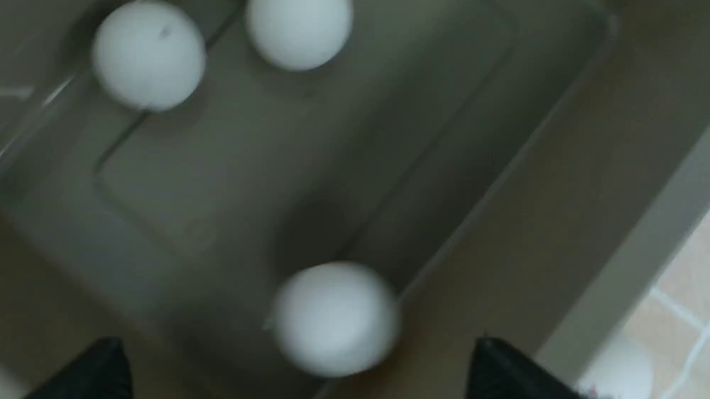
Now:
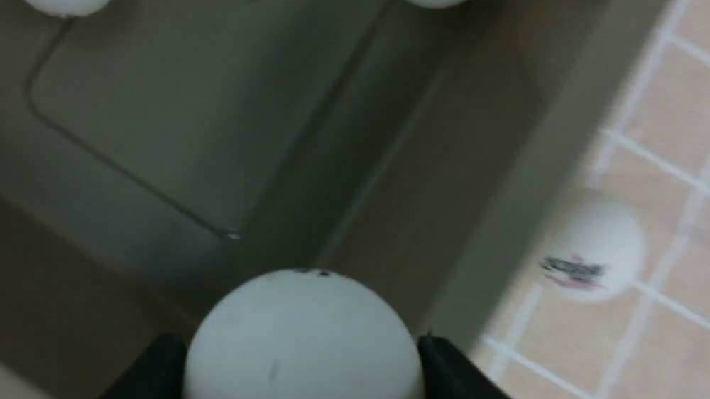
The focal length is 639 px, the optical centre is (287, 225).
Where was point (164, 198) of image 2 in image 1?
[212, 287]
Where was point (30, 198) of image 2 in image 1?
[85, 274]
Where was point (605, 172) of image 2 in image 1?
hidden
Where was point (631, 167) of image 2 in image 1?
[644, 305]
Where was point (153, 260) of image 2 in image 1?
[195, 345]
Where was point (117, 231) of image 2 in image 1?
[164, 314]
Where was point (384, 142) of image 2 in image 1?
[421, 256]
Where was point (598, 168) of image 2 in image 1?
hidden
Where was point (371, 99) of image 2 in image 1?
[413, 215]
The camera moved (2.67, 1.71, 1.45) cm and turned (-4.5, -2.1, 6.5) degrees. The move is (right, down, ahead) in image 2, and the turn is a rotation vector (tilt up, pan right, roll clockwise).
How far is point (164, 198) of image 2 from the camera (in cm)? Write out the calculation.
Match in image 1: (212, 287)
Lens distortion: small
Corrected for the turn = (212, 287) rotated by (4.5, 2.1, -6.5) degrees = (241, 243)
Disparity in x = 241 - 164 = 77 px
Pixels from centre = 241 - 287 = -46 px
Depth = (focal length * move right - pixels from centre * move ahead) / disparity = (639 * 2.67 - (-46) * 1.45) / 77 = (1706.13 - (-66.7)) / 77 = 1772.83 / 77 = 23.0 cm
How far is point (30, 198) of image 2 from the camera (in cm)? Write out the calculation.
Match in image 1: (85, 274)
Lens distortion: small
Corrected for the turn = (85, 274) rotated by (4.5, 2.1, -6.5) degrees = (115, 244)
Disparity in x = 115 - 30 = 85 px
Pixels from centre = 115 - 287 = -172 px
Depth = (focal length * move right - pixels from centre * move ahead) / disparity = (639 * 2.67 - (-172) * 1.45) / 85 = (1706.13 - (-249.4)) / 85 = 1955.53 / 85 = 23.0 cm
